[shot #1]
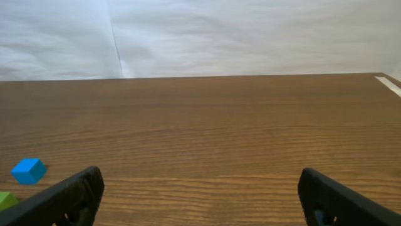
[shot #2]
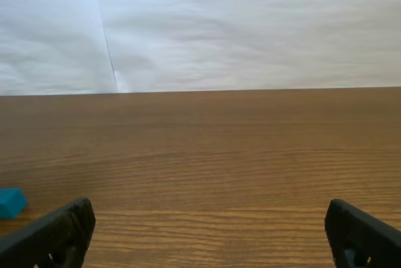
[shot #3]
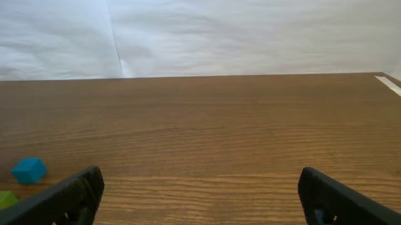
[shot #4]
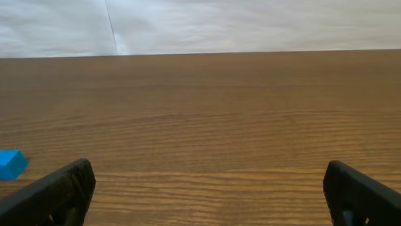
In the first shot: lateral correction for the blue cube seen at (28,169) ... left 10 inches
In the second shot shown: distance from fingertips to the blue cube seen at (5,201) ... 13 inches
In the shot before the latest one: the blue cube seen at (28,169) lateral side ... left
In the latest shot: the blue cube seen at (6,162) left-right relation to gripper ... left
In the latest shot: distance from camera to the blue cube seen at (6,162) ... 12 inches
